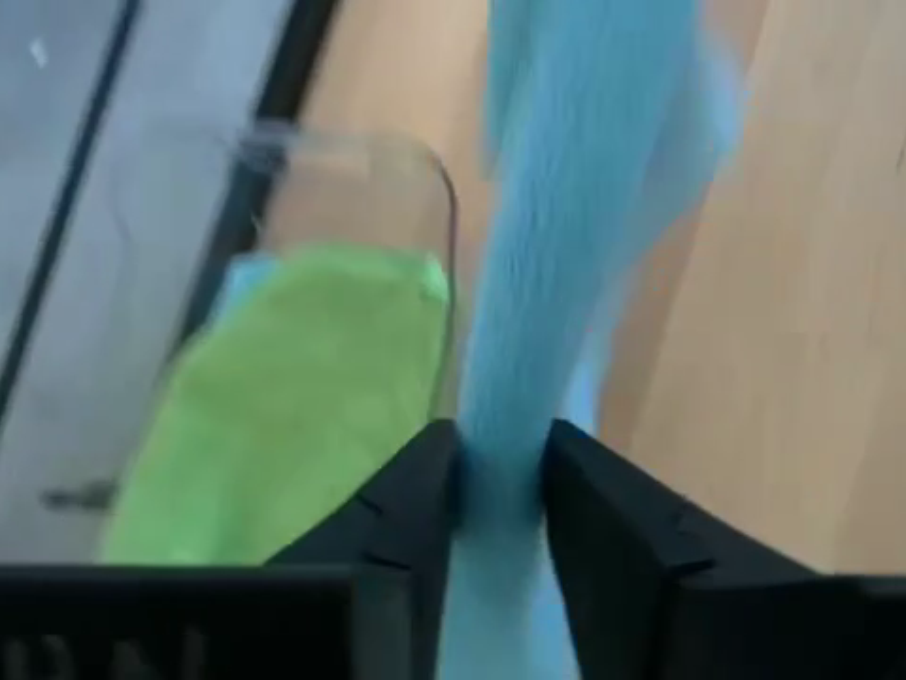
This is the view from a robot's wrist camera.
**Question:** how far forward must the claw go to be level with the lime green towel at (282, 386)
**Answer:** Around 0.180 metres forward.

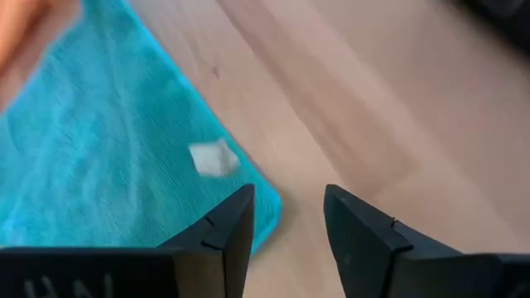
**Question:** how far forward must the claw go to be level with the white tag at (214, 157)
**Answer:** Around 0.074 metres forward.

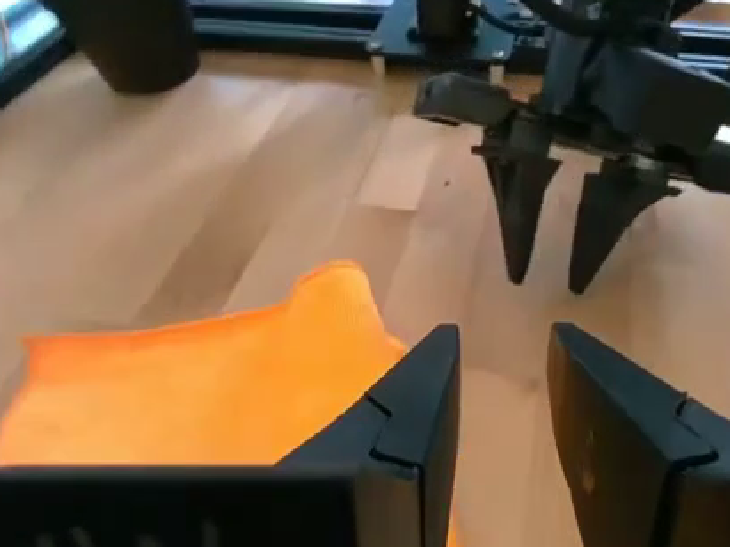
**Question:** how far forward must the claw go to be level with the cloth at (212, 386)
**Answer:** Around 0.167 metres forward.

